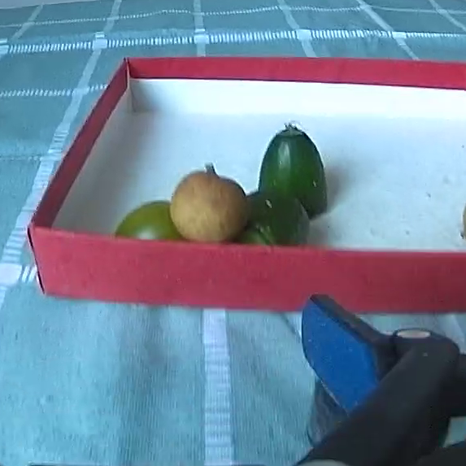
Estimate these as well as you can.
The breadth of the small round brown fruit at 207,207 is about 2.7cm.
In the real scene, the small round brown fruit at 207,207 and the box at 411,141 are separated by 17.7cm, point to point.
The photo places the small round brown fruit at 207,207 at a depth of 20.3cm.
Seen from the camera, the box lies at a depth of 32.1cm.
